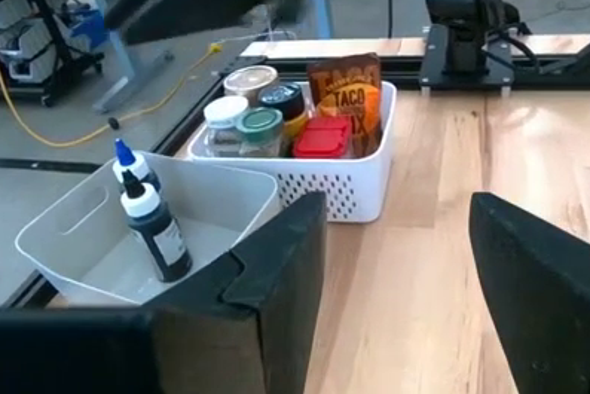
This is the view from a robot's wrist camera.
how far ahead along the gripper direction is the white bin located at (323, 165)
[meters] A rough figure will do. Digits only.
=> 0.30
Is the white bin located at (323, 165) on the gripper's right or left side?
=> left
